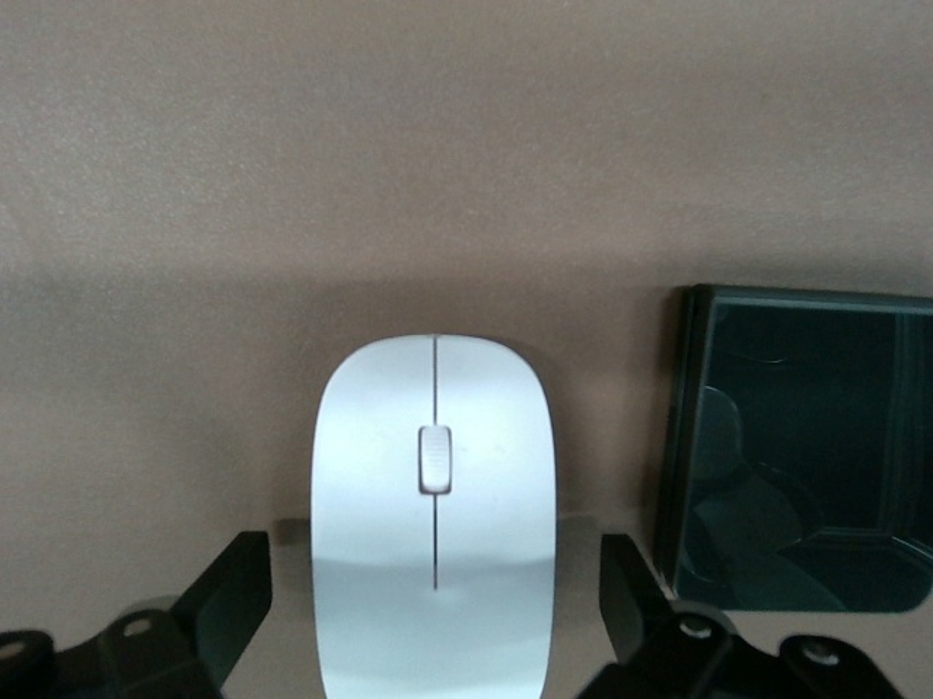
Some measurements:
Suppose a detector swapped the horizontal pixel positions of the white mouse seen at x=435, y=510 and the phone seen at x=795, y=453, with x growing rightward. Would the x-value it gives the phone seen at x=795, y=453 be too large or too small? too small
If the phone seen at x=795, y=453 is the target, is a leftward correction in the camera view the wrong move? yes
